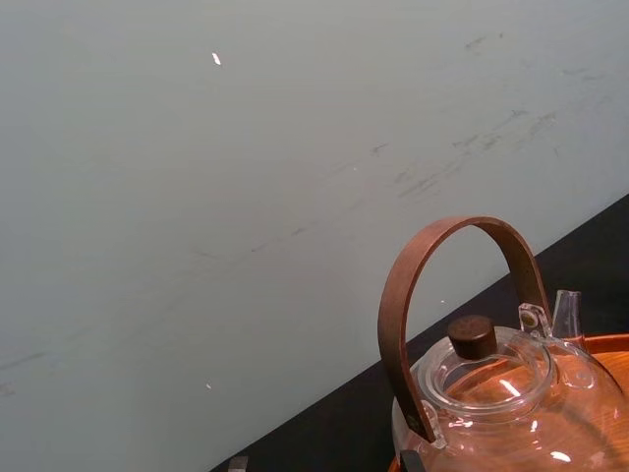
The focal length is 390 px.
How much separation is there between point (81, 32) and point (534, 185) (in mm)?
520

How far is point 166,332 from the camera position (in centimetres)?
39.3

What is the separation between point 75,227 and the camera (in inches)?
14.04

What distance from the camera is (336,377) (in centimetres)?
45.2

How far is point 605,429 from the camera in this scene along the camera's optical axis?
187 millimetres

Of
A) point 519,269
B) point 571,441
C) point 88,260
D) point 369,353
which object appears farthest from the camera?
point 369,353

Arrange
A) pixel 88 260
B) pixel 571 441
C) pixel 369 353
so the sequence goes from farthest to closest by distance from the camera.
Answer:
pixel 369 353 > pixel 88 260 > pixel 571 441

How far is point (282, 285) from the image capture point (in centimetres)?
41.8

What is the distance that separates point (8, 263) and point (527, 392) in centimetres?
41.8

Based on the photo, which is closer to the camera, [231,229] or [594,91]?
[231,229]

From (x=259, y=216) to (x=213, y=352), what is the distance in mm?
151

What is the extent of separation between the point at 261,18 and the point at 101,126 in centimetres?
18.0

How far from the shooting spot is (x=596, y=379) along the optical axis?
0.200 m

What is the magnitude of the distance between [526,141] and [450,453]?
41.1cm

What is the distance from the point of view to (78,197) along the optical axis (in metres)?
0.353

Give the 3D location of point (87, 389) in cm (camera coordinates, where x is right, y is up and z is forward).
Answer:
(-22.8, -15.2, 38.2)

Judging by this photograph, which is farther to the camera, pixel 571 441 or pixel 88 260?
pixel 88 260

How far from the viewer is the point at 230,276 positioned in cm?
40.1

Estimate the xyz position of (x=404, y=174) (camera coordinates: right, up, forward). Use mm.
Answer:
(97, 69, 439)

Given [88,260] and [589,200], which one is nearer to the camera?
[88,260]

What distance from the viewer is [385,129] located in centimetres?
42.4

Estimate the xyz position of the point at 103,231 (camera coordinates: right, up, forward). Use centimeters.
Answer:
(-20.1, 0.4, 36.3)

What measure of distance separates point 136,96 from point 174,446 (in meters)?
0.360
